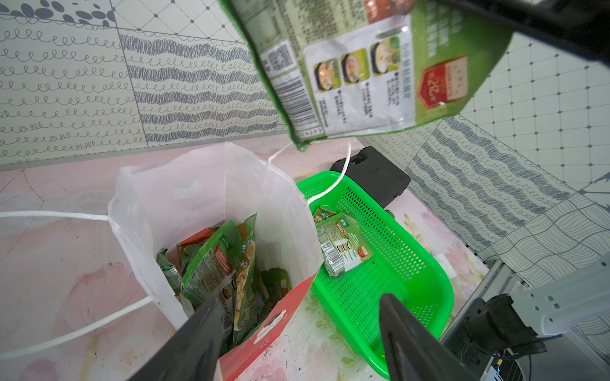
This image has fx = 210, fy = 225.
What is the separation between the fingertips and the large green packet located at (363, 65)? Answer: 13.1 cm
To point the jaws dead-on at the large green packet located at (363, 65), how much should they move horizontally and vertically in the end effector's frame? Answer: right 3.9 cm; up 9.0 cm
